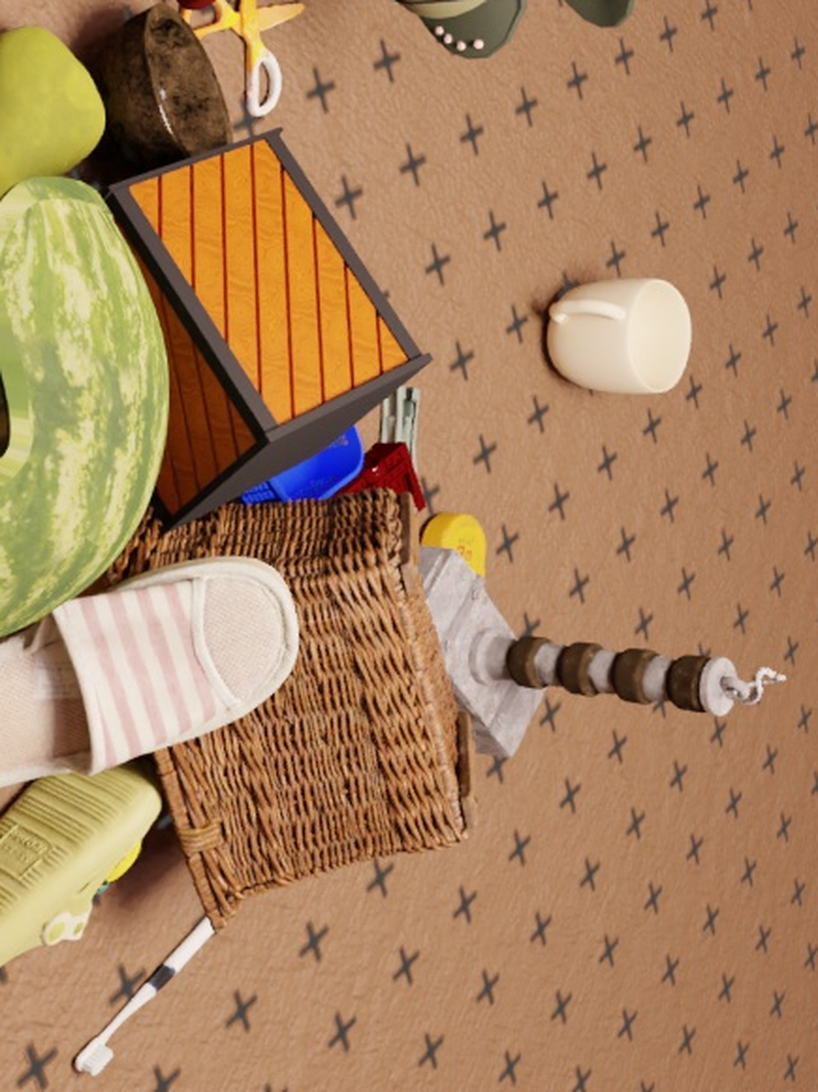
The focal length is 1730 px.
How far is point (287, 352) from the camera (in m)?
0.985
